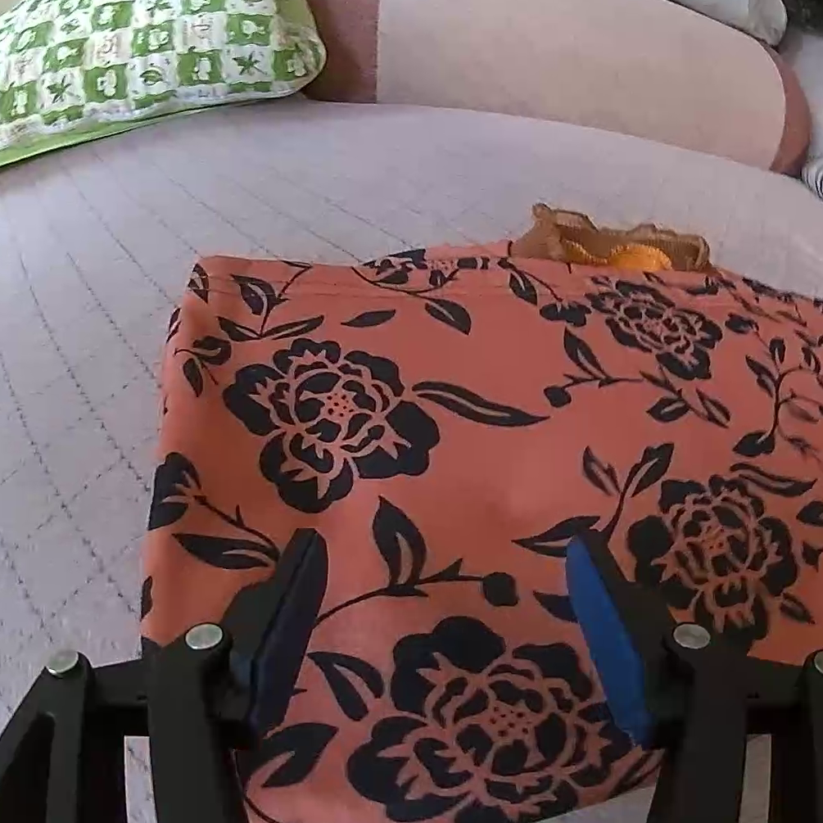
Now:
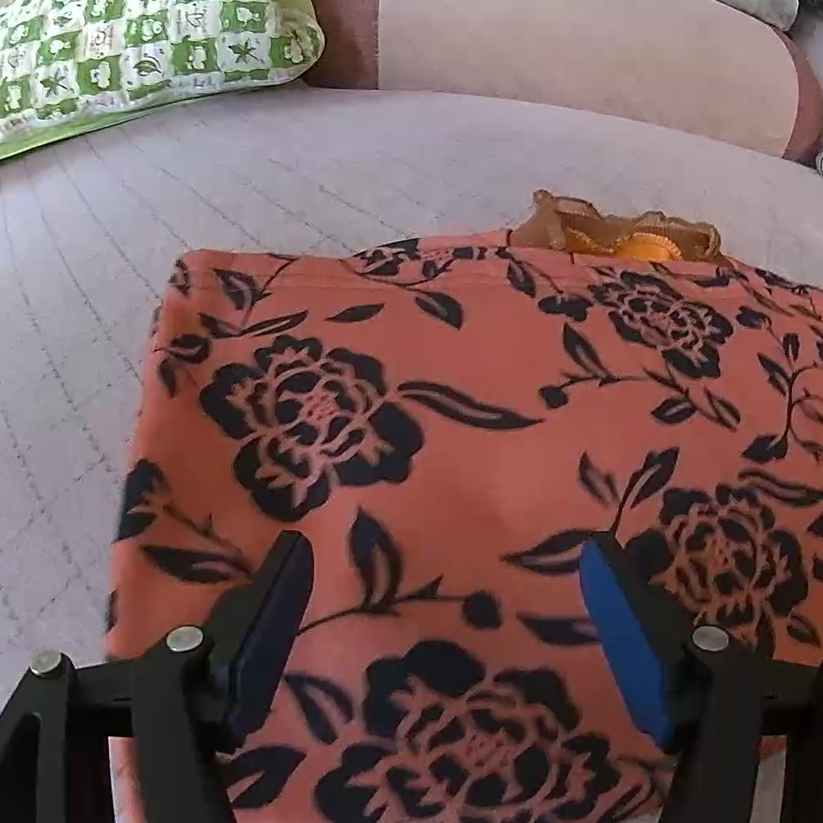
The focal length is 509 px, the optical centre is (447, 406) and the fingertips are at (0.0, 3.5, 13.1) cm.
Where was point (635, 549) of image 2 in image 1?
[637, 534]
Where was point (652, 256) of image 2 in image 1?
[644, 266]
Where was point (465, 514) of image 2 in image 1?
[480, 502]
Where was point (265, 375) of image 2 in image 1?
[286, 375]
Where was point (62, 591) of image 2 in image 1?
[85, 585]
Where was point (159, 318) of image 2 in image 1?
[177, 321]
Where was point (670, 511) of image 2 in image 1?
[668, 500]
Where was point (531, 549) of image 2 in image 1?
[542, 534]
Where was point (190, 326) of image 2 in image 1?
[210, 329]
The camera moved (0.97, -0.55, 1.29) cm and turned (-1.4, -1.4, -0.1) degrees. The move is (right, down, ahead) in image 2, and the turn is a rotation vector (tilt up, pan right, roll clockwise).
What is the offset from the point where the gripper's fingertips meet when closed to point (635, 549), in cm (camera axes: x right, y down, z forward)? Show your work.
Same point in image 1: (637, 534)
Lens distortion: noticeable, but triangulation still works here
With the camera's turn undone = (637, 534) rotated by (1.4, 1.4, 0.1) degrees = (650, 522)
Disparity in y = 522 - 549 = -27 px
Pixels from centre = 522 - 406 = 116 px
Depth = (focal length × move down - pixels from centre × move ahead) / disparity = (509 × (-0.55) - 116 × 1.29) / (-27) = (-279.95 - 149.64) / (-27) = -429.59 / (-27) = 15.9 cm
Right of the camera ≈ 6.4 cm
Down from the camera ≈ 4.9 cm
Offset = (right, down, depth) - fingertips = (6.4, 4.9, 15.9) - (0.0, 3.5, 13.1) = (6.4, 1.4, 2.8) cm
Between the fingers? no
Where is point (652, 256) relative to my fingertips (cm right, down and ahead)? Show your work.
Same point in image 1: (644, 266)
Lens distortion: too large to triangulate
Depth by eye ≈ 29.4 cm
Right of the camera ≈ 13.0 cm
Down from the camera ≈ -9.5 cm
Offset = (right, down, depth) - fingertips = (13.0, -9.5, 29.4) - (0.0, 3.5, 13.1) = (13.0, -13.0, 16.3) cm
Between the fingers? no
